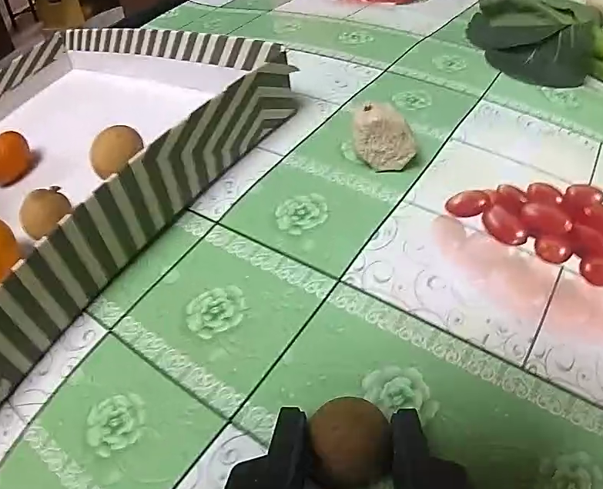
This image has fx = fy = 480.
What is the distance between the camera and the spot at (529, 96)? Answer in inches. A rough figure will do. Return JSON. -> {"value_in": 9}
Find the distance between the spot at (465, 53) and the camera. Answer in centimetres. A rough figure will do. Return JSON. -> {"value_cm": 27}
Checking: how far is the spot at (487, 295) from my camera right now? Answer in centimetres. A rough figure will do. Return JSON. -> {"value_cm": 15}
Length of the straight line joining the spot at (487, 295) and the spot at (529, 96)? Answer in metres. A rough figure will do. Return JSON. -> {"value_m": 0.14}
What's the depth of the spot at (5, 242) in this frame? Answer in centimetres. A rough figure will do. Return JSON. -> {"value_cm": 17}
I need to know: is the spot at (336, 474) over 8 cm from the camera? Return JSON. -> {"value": true}
